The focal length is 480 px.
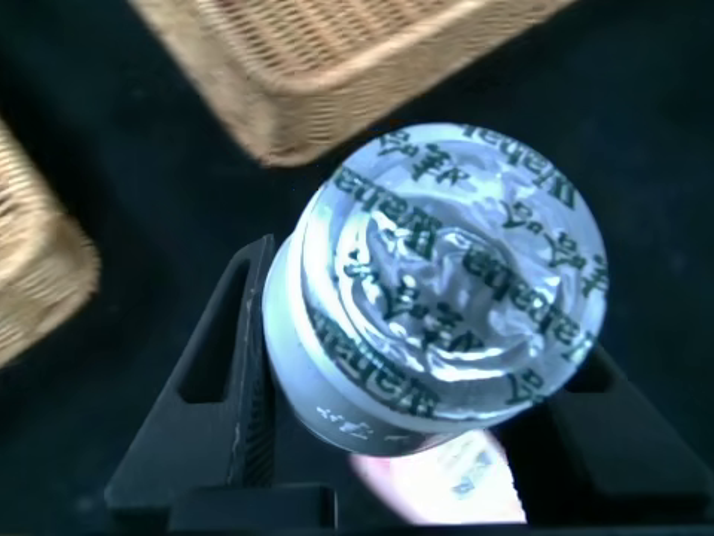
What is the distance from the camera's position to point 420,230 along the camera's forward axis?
0.066 metres

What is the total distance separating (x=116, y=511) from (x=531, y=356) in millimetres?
59

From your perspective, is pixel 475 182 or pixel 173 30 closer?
pixel 475 182

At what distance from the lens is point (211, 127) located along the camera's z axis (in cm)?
25.8

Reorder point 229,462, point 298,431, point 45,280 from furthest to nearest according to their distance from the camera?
point 298,431, point 45,280, point 229,462

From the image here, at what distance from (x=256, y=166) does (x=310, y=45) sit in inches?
3.35

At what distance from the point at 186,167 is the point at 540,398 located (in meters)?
0.226

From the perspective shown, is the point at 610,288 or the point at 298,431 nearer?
the point at 298,431

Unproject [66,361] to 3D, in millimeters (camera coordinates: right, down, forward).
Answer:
(-131, 42, 208)

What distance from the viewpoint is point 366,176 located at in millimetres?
69

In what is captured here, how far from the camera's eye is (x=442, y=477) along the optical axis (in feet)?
0.676

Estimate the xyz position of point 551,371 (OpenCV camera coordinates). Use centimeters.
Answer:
(2.7, 1.4, 6.8)

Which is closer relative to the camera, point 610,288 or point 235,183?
point 235,183

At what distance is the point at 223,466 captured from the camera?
0.219 feet

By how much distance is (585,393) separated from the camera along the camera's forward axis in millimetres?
80

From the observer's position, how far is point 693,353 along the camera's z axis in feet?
0.933

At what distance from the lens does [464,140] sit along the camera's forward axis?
0.235ft

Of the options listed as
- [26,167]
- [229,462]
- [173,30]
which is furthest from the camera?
[173,30]

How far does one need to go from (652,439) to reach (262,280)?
72 millimetres

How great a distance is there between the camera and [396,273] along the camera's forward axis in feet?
0.213

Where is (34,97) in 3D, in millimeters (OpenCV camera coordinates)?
(-169, -90, 242)

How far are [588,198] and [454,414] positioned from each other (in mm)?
276

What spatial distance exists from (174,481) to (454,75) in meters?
0.298
